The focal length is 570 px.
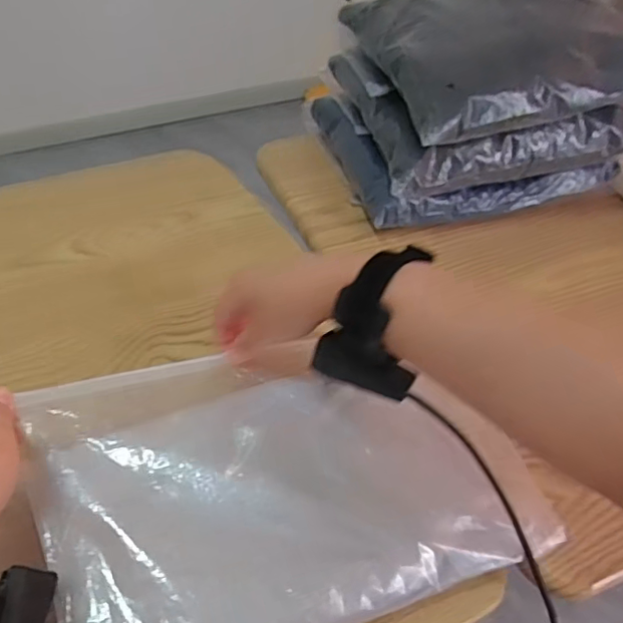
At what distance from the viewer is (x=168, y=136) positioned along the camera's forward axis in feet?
7.28

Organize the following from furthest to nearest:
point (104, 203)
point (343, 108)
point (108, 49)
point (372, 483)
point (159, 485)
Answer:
point (108, 49) → point (343, 108) → point (104, 203) → point (372, 483) → point (159, 485)

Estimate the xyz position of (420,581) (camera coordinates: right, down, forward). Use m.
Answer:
(0.071, 0.176, 0.356)

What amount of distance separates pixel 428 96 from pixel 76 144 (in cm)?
186.8

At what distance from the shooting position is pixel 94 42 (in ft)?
6.47

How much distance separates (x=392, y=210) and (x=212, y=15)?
5.737 ft

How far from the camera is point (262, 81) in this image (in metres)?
2.18

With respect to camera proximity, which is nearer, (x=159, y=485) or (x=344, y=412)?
(x=159, y=485)

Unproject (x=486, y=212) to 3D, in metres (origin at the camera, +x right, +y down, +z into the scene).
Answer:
(0.191, -0.105, 0.662)

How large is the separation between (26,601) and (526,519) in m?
0.34

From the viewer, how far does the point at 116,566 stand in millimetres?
316

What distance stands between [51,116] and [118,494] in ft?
6.60

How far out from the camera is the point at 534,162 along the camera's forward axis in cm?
62.7

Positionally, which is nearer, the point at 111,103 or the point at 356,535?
the point at 356,535

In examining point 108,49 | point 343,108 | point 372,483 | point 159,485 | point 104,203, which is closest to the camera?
point 159,485

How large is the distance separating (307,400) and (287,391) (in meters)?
0.02

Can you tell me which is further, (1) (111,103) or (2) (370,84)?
(1) (111,103)

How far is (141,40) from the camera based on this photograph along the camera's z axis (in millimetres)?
2039

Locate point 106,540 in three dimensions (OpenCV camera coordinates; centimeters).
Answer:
(-12.6, 14.1, 32.6)

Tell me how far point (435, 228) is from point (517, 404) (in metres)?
0.37

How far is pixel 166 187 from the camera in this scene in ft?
2.10

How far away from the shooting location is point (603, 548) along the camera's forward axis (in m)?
0.42

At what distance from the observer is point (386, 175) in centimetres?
60.9
